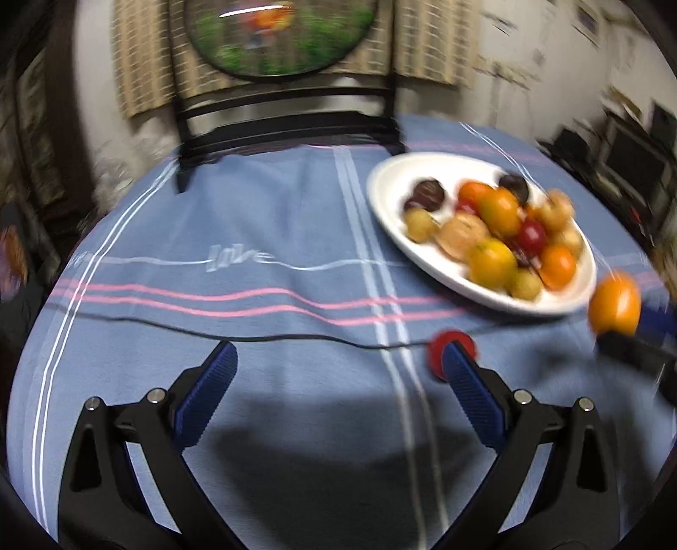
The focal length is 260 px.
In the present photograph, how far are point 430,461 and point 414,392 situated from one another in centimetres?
4.3

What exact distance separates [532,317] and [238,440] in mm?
225

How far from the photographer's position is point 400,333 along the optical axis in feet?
0.535

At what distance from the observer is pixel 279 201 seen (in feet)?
0.882

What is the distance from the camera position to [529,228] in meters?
0.179

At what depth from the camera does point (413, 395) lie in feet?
0.432

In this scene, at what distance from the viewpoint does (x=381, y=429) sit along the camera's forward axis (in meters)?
0.120

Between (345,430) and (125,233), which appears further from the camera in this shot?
(125,233)

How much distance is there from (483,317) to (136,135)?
1.403m

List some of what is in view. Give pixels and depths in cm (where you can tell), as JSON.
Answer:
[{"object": "plate", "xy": [393, 186], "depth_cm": 25.6}, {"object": "black stand", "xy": [287, 123], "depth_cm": 36.0}, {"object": "small red tomato", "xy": [440, 344]}]

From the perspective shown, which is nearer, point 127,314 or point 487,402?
point 487,402

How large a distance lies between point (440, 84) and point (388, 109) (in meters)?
0.762

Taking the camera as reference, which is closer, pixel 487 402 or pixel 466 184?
pixel 487 402

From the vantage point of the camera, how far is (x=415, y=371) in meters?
0.145

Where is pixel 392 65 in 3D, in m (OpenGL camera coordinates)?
(0.085, 0.316, -0.309)

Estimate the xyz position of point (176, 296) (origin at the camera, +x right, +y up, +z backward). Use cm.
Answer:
(-13.1, -2.3, -18.0)

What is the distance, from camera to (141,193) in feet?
0.992

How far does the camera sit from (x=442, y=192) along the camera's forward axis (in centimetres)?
24.6
